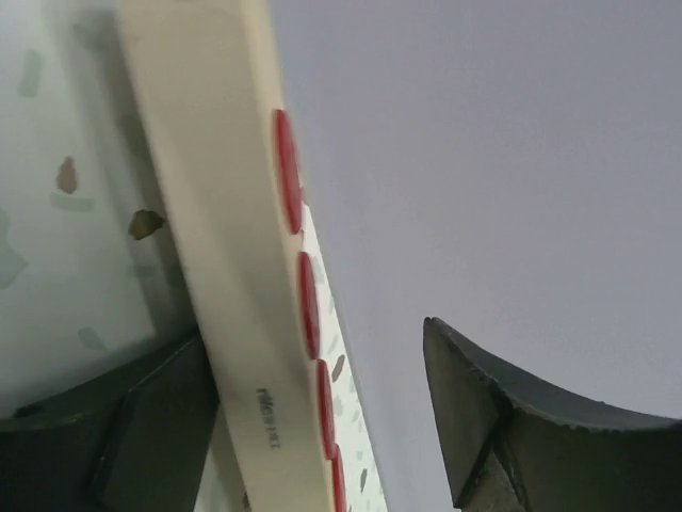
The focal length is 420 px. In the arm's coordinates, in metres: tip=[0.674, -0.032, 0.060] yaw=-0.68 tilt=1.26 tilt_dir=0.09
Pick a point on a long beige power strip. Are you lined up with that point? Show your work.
Long beige power strip: at (203, 58)
Going straight down, the gripper lands at: (228, 315)
Error right in the image ~ -0.054 m
Error up in the image ~ 0.075 m
Image right, in the arm's axes = (cos(yaw), sin(yaw)) = (cos(-0.68), sin(-0.68)) = (0.778, -0.629)
Image up, in the arm's axes = (-sin(yaw), cos(yaw)) = (0.629, 0.778)
Move = error right * image right + error up * image up = -0.054 * (0.778, -0.629) + 0.075 * (0.629, 0.778) = (0.005, 0.092) m
Target = tip + move = (0.674, -0.032) + (0.005, 0.092) = (0.679, 0.060) m
Length of the move = sqrt(0.005**2 + 0.092**2) = 0.092 m
Lined up (within 0.02 m)? 0.092 >= 0.02, so no
